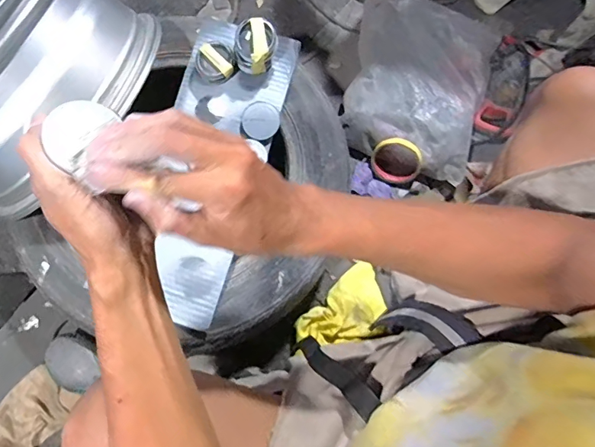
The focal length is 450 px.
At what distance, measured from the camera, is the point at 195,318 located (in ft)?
2.016

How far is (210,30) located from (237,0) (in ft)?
0.902

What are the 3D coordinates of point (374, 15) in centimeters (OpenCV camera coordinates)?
(14.0, -39.6, 83.8)

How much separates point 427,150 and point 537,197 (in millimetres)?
333

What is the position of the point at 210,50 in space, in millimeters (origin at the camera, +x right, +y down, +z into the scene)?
(-137, -272, 655)

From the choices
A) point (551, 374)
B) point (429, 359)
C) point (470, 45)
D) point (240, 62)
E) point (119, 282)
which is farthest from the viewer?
point (470, 45)

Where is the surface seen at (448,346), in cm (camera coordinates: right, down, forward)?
(13.6, 11.2, 48.2)

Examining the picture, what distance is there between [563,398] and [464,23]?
68.2 centimetres

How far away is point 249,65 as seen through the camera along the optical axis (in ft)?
2.206

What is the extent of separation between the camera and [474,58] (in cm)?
82.0

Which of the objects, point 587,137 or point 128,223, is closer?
point 128,223

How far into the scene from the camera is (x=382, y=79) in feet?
2.708

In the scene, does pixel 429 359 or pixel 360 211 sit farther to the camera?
pixel 429 359

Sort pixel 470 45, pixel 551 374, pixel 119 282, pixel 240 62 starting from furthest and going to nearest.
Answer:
pixel 470 45, pixel 240 62, pixel 551 374, pixel 119 282

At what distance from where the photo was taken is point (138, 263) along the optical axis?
0.305 m

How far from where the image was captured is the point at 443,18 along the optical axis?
805 millimetres

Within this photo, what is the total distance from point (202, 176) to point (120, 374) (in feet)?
0.476

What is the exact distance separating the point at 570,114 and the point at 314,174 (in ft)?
1.041

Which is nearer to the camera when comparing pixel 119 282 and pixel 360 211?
pixel 119 282

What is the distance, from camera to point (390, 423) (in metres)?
0.393

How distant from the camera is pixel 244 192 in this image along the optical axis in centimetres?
28.6

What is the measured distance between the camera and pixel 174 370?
1.069ft

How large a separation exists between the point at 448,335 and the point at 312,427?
0.158 metres
